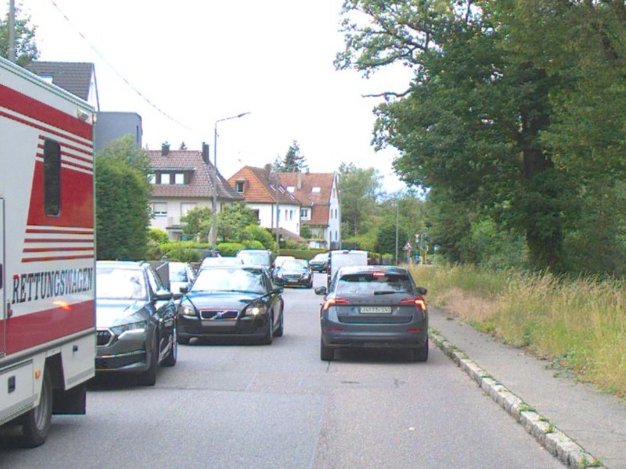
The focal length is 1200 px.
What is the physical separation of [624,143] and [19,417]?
15.8m

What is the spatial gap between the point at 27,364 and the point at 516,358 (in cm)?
1120

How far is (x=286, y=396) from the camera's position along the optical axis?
14.1 metres

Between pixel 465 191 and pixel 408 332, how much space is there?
17.7m

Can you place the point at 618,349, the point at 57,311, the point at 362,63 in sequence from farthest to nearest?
the point at 362,63 > the point at 618,349 > the point at 57,311

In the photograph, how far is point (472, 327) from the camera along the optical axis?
27.4 m

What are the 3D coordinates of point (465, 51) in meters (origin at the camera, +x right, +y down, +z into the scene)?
(4.42, -5.09, 34.95)

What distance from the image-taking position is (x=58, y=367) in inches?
405

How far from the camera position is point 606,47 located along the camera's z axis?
2587cm

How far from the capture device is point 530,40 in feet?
83.8

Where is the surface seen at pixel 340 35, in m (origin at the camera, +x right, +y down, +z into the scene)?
(1.61, -10.82, 68.90)

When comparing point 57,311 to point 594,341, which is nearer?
point 57,311

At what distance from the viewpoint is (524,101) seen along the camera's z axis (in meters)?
33.6

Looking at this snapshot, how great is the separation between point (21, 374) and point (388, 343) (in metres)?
9.88

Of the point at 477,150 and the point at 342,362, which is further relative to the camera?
the point at 477,150

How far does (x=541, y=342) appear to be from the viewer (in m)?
19.9

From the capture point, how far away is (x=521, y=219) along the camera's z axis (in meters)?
34.2

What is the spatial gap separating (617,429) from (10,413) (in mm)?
5238

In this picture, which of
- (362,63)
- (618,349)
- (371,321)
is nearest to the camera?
(618,349)

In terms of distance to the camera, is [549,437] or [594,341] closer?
[549,437]

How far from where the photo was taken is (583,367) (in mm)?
15530

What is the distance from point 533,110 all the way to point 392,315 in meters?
19.1

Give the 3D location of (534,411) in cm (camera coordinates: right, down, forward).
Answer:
(221, 168, 1184)
